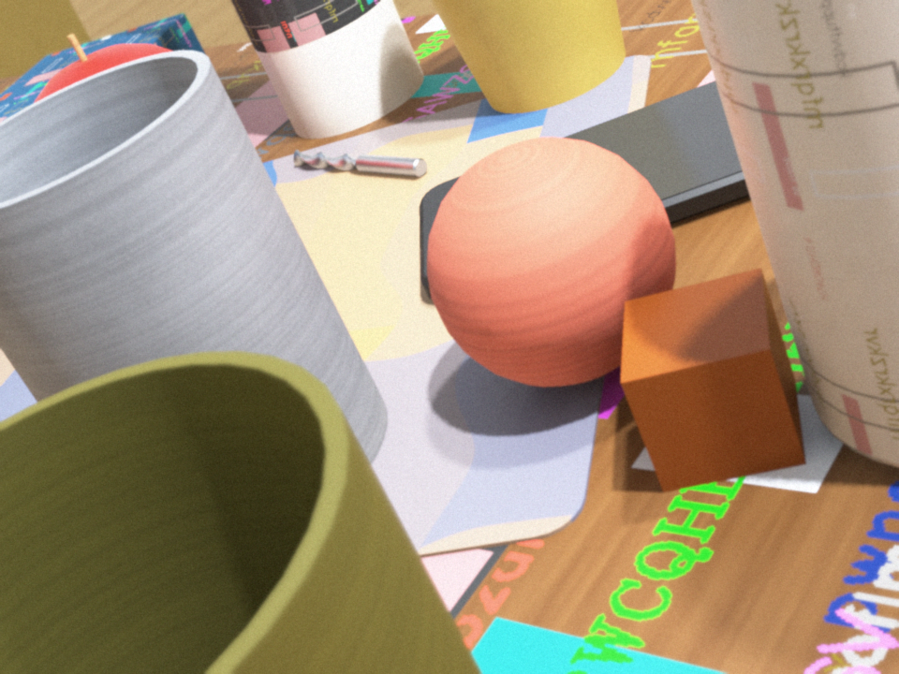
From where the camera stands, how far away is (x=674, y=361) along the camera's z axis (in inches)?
10.26

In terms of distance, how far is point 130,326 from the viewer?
280mm

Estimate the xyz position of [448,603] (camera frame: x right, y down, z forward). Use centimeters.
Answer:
(0.0, 5.6, 27.4)

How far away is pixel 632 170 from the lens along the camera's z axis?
30.1 centimetres

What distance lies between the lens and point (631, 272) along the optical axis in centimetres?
28.7

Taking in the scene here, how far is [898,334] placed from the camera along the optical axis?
0.23 metres

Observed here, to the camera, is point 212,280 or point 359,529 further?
point 212,280

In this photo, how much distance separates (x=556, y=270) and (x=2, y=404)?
0.24 m

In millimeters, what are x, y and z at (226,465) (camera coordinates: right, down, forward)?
(-35, 20, 204)

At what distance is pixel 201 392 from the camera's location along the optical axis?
19.5 cm

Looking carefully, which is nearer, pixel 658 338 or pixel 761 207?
pixel 761 207

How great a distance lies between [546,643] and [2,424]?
113 millimetres

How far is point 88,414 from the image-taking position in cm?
20.1

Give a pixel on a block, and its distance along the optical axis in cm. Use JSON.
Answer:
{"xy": [711, 382], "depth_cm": 25.9}

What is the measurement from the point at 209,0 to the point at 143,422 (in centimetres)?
366.4

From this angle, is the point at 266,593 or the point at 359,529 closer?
the point at 359,529

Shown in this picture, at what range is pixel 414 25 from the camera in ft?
2.02
